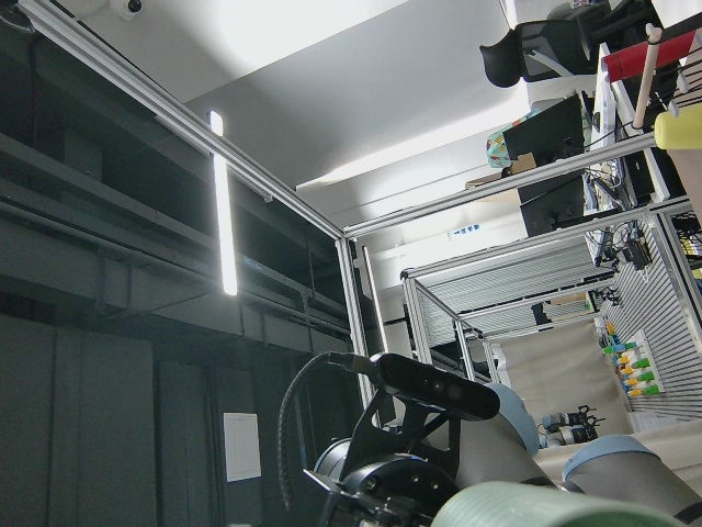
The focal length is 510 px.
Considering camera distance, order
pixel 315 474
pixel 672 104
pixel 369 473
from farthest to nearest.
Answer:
pixel 672 104 > pixel 315 474 > pixel 369 473

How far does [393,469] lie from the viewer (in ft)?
0.97

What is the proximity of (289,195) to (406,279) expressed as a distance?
3.242 ft

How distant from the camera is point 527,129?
6.763 feet

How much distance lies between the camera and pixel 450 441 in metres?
0.35

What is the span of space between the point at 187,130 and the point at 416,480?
80.2 cm

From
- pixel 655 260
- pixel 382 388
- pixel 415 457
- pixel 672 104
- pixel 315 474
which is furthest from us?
pixel 655 260

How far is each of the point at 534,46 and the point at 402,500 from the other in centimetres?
302.8

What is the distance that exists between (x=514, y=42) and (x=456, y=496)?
10.007ft

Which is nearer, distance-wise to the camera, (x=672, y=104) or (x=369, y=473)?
(x=369, y=473)

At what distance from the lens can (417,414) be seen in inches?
13.63

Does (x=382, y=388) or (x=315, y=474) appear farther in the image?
(x=315, y=474)

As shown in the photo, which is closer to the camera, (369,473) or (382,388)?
(369,473)

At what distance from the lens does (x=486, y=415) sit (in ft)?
1.09

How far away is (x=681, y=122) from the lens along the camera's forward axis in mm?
777

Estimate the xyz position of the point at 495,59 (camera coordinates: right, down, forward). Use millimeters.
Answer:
(815, -1143, 2864)

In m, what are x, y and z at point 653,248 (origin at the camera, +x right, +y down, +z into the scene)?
(1.097, -0.047, 1.834)

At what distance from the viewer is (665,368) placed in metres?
2.19

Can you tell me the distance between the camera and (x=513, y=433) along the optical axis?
427mm

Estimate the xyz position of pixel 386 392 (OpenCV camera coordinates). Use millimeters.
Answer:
(24, 87, 337)

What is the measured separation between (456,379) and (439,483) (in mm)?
67

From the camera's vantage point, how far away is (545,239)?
1.93 m

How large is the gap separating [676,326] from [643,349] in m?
0.69
